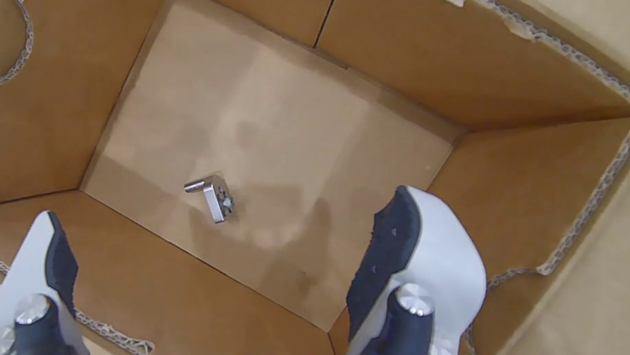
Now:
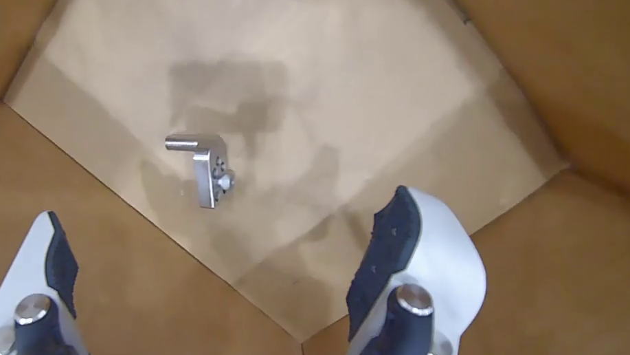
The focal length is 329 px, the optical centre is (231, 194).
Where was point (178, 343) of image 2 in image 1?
[215, 314]
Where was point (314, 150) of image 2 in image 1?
[281, 170]
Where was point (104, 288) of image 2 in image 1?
[157, 280]
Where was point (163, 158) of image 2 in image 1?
[186, 201]
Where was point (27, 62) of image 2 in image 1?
[93, 161]
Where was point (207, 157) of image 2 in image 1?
[211, 188]
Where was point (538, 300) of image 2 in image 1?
[458, 216]
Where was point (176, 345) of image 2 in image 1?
[213, 315]
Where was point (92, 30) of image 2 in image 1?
[130, 133]
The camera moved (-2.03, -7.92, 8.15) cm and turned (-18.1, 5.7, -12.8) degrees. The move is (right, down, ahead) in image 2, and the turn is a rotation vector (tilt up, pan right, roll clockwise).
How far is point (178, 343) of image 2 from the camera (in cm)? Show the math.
In image 1: (215, 314)
Lens distortion: small
Corrected for the turn = (215, 314) rotated by (18.1, -5.7, 12.8) degrees = (170, 197)
Shift in y = 197 − 343 = -146 px
Pixels from centre = 197 − 194 = 3 px
Depth = (focal length × move down − pixels from centre × move ahead) ÷ shift = (329 × (-7.92) − 3 × 8.15) ÷ (-146) = (-2605.68 − 24.45) ÷ (-146) = -2630.13 ÷ (-146) = 18.0 cm
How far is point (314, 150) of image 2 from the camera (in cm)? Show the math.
In image 1: (281, 170)
Lens distortion: small
Corrected for the turn = (281, 170) rotated by (18.1, -5.7, 12.8) degrees = (267, 70)
Shift in y = 70 − 150 = -80 px
Pixels from centre = 70 − 194 = -124 px
Depth = (focal length × move down − pixels from centre × move ahead) ÷ shift = (329 × (-7.92) − (-124) × 8.15) ÷ (-80) = (-2605.68 − (-1010.6)) ÷ (-80) = -1595.08 ÷ (-80) = 19.9 cm
